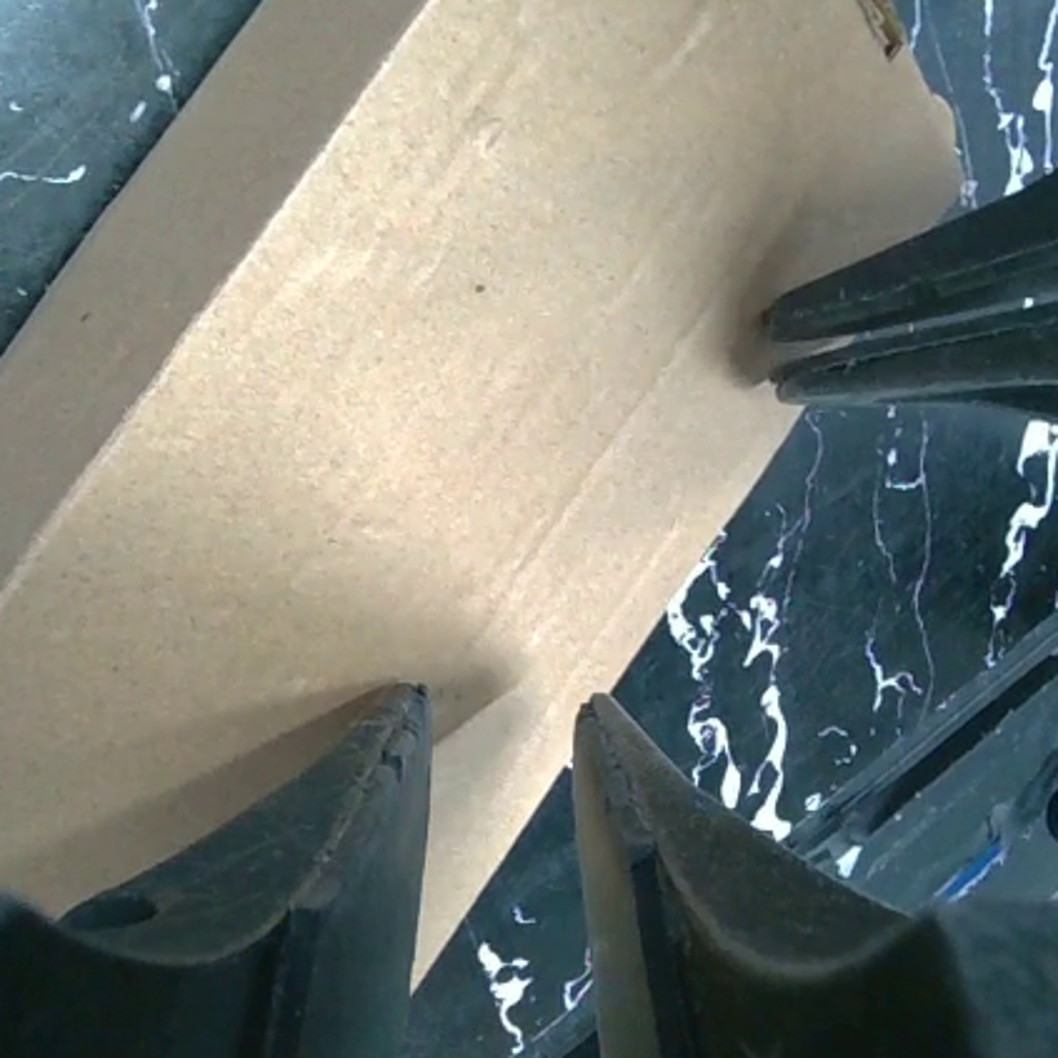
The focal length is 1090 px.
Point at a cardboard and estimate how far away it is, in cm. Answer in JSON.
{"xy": [366, 436], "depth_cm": 12.5}
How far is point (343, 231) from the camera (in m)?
0.114
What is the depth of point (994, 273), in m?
0.132
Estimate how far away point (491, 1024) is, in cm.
27.0
